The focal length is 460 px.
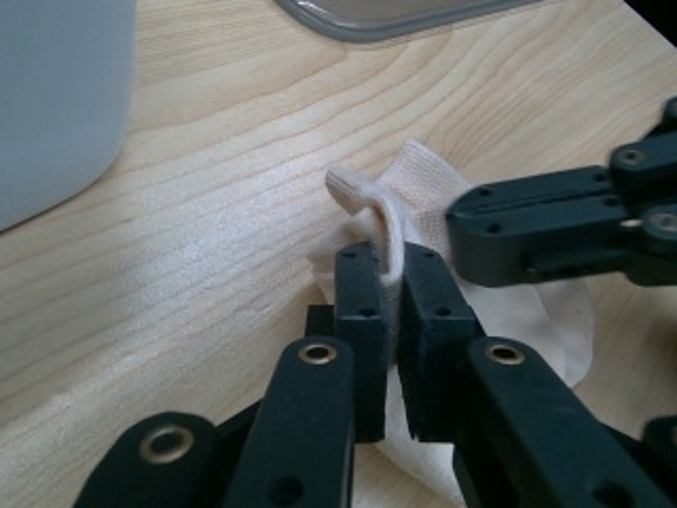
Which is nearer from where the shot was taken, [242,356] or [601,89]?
[242,356]

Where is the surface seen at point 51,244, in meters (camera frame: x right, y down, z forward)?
(-0.076, -0.003, 0.121)

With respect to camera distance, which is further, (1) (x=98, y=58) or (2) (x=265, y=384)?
(2) (x=265, y=384)

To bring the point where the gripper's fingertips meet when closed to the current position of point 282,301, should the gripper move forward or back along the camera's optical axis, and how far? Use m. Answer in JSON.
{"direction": "forward", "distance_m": 0.024}

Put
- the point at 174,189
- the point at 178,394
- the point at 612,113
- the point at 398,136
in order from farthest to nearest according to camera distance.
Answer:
the point at 612,113, the point at 398,136, the point at 174,189, the point at 178,394

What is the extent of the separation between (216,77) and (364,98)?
63mm

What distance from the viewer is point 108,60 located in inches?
3.87

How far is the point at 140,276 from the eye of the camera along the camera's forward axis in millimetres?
126

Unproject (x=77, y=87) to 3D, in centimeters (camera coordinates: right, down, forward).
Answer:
(-5.4, -3.5, 9.5)

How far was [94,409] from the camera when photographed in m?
0.11

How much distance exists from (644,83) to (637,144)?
273mm

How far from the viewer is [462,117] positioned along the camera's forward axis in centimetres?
21.9

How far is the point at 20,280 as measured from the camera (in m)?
0.11

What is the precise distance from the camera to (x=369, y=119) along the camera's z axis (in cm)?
19.3

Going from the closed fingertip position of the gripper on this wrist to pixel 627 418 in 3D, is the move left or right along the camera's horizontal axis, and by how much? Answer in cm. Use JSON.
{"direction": "right", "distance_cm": 9.6}

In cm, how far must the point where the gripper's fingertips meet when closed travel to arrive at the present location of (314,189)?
6.1

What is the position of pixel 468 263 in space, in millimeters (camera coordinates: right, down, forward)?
(33, 2, 117)

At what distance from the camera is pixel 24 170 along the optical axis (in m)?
0.10

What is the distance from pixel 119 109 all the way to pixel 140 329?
0.185ft

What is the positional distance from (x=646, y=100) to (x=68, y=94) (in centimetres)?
35.2

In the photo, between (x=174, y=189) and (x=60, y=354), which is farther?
(x=174, y=189)

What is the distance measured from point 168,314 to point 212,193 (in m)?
0.04

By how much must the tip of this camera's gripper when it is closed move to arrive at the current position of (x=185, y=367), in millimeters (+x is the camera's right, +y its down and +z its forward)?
(-49, 22, 5)

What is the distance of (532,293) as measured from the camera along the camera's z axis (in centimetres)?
16.4

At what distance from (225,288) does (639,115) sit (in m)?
0.30

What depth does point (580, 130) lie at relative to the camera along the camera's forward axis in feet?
0.85

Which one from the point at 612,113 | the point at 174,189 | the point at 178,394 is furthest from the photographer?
the point at 612,113
